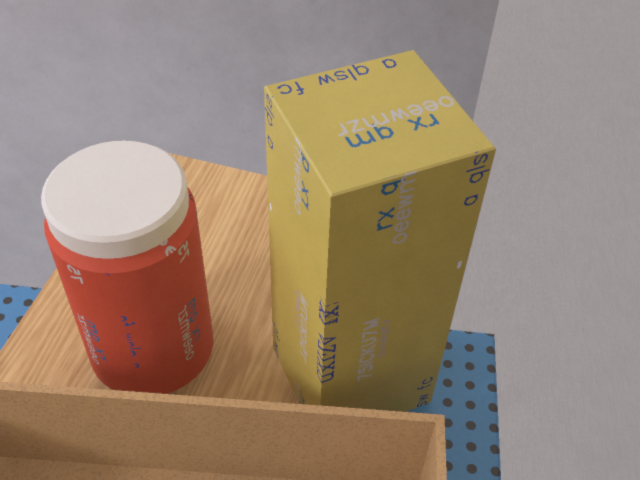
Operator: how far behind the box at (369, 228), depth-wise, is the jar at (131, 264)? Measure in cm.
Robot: approx. 5.1 cm
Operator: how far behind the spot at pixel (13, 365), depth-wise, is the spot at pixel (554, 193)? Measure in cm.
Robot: approx. 142.4 cm
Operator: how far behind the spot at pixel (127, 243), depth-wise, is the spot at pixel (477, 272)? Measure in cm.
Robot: approx. 136.9 cm
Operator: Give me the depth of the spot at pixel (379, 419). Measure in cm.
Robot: approx. 36.6 cm
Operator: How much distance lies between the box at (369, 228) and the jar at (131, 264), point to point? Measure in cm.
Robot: approx. 11.8 cm
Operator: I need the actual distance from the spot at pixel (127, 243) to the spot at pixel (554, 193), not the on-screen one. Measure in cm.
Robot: approx. 166.7 cm
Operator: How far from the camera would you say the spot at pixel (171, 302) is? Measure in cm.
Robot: approx. 39.4 cm
